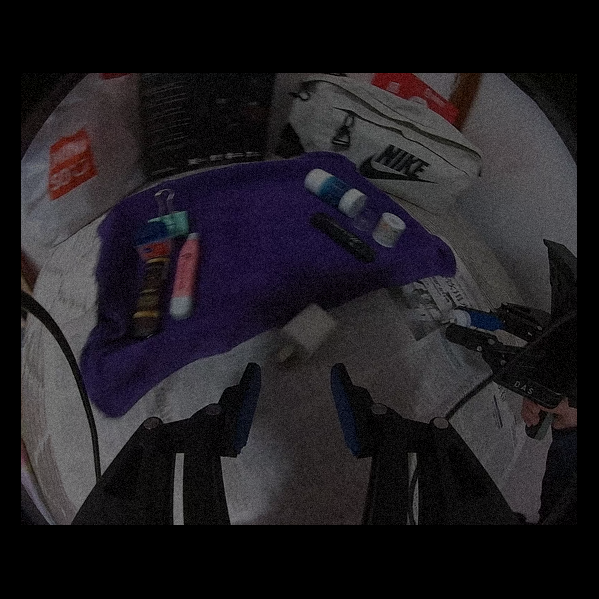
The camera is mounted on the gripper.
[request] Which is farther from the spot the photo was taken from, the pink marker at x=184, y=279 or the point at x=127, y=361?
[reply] The pink marker at x=184, y=279 is the more distant one.
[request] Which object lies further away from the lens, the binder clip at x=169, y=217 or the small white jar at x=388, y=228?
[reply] The small white jar is deeper.
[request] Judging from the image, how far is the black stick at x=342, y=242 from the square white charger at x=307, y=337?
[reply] About 11.9 cm, straight-line.
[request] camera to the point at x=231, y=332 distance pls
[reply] I'd estimate 12.9 cm.
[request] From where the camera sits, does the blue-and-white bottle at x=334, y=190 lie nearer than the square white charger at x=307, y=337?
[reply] no
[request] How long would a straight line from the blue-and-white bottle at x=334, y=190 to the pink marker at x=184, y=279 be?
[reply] They're about 19.4 cm apart.
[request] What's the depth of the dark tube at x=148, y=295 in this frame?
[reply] The dark tube at x=148, y=295 sits about 14.2 cm away.
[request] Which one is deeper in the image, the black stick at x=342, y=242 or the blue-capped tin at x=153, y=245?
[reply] It's the black stick.
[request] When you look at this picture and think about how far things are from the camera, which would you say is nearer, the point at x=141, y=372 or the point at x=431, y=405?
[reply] The point at x=141, y=372 is in front.
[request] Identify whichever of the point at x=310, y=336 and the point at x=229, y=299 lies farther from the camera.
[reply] The point at x=229, y=299 sits farther back.
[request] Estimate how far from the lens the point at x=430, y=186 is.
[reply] Somewhere near 27.1 cm.
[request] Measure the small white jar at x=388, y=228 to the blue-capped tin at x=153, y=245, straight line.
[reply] That's roughly 23.6 cm.
